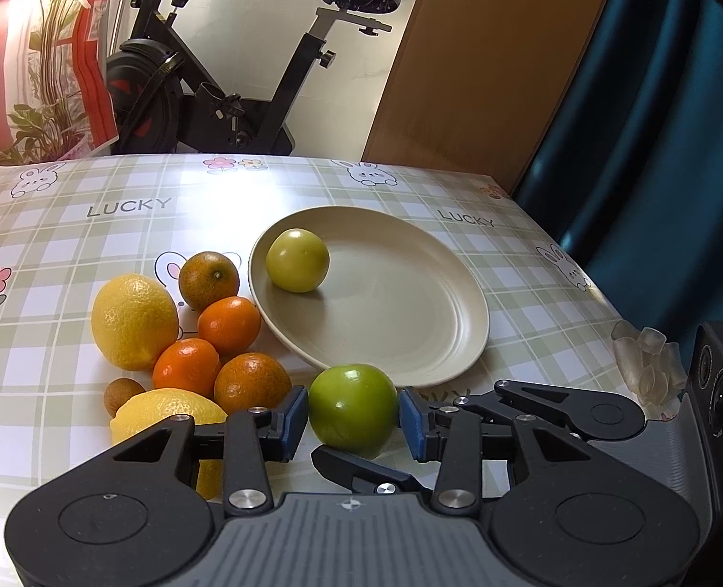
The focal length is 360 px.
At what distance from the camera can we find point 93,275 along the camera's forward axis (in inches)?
8.71

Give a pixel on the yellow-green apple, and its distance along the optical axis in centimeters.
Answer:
[298, 261], 24.3 centimeters

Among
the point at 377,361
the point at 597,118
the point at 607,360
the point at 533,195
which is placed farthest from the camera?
the point at 533,195

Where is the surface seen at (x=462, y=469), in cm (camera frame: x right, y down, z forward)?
(2.2, 3.8, 6.8)

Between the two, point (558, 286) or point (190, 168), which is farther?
point (558, 286)

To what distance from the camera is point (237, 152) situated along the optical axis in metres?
0.994

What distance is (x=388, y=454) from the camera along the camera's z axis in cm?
19.9

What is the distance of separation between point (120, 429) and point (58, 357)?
10.5cm

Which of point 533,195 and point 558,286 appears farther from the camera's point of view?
point 533,195

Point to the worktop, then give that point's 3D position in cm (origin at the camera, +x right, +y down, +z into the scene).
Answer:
(98, 237), at (-23.2, -5.3, 25.0)

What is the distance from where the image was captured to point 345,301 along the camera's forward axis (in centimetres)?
27.5

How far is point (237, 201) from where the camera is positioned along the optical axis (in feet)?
1.112

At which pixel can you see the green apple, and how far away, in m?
[352, 408], 0.138 m

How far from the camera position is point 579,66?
0.450 metres

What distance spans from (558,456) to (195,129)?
121.4 cm

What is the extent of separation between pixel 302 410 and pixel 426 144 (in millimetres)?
615

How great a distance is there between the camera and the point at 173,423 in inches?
3.31

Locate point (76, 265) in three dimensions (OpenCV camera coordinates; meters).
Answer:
(-0.234, -0.027, 0.223)

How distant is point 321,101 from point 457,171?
2.335 feet

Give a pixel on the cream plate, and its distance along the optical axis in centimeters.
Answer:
[407,332], 26.9 centimeters

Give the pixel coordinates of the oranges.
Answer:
[226, 341]

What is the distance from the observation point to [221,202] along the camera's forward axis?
0.331 meters
